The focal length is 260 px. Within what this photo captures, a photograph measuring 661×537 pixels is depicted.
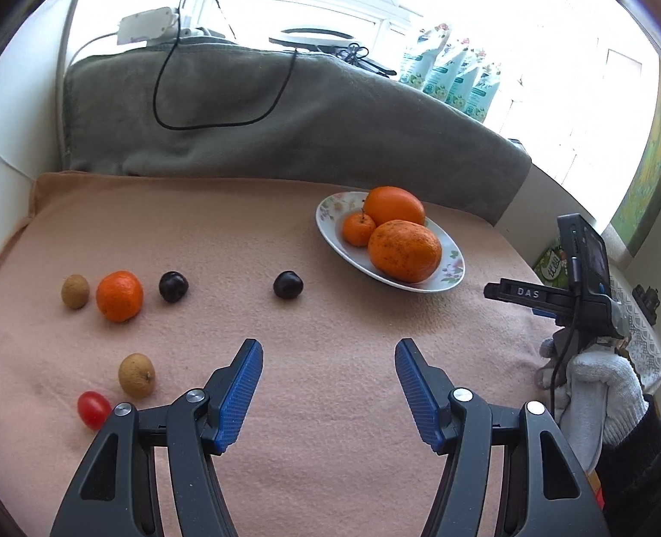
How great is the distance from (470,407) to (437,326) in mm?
184

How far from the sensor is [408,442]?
142mm

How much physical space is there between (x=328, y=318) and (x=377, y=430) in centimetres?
9.8

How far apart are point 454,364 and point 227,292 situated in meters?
0.203

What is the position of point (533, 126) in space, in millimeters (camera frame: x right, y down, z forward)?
(1232, -876, 1076)

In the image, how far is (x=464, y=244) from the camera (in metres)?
0.384

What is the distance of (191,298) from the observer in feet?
0.629

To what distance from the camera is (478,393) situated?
181 mm

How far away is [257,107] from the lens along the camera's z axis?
0.270 meters

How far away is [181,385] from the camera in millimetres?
138

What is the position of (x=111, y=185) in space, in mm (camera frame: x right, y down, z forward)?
(-301, -117, 257)

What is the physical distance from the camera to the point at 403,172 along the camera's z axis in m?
0.385

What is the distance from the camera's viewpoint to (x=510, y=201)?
46.1cm

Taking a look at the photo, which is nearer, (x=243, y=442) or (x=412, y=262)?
(x=243, y=442)

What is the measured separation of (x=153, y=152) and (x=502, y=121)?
63.34 inches

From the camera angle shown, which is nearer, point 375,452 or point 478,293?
point 375,452

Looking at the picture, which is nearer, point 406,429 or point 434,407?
point 434,407

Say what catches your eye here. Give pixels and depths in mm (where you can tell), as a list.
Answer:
- white knitted glove (601, 389)
- small mandarin (359, 229): 277 mm
- dull brown longan (75, 291)
- oval cherry tomato (94, 409)
- pebbly mandarin (120, 295): 145 mm
- grey fleece (291, 131): 291 mm
